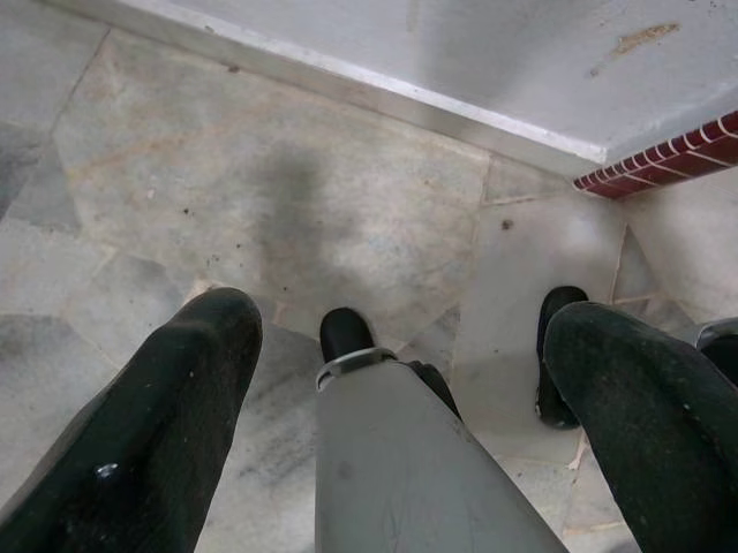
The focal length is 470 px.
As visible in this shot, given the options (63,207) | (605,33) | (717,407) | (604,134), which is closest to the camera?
(717,407)

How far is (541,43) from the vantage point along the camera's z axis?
0.399m

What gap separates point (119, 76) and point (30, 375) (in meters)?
0.435

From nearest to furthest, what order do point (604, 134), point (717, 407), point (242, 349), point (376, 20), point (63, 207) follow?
point (717, 407) → point (242, 349) → point (376, 20) → point (604, 134) → point (63, 207)

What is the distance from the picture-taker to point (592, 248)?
2.172 feet

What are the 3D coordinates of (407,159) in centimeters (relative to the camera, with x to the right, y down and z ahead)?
(4.7, -16.0, 65.6)

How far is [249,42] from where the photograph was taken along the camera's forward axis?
0.567 meters

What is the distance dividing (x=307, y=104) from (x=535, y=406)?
0.533m

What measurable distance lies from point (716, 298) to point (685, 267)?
0.212 feet

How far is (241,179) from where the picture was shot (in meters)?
0.652

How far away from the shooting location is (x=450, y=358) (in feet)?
2.160

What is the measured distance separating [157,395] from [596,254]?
0.694 metres

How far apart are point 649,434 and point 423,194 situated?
23.73 inches

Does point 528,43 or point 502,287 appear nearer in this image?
point 528,43

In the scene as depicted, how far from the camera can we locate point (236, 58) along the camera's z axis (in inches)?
24.43

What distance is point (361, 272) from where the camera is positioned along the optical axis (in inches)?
25.79

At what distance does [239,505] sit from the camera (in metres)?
0.647

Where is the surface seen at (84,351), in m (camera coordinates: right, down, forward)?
(-0.402, 0.109, 0.645)

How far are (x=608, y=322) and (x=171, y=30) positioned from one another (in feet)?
2.226

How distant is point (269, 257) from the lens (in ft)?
2.140

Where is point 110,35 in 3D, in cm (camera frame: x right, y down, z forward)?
(-36.9, -33.4, 65.0)

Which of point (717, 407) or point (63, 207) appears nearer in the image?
point (717, 407)

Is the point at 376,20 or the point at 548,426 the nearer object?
the point at 376,20
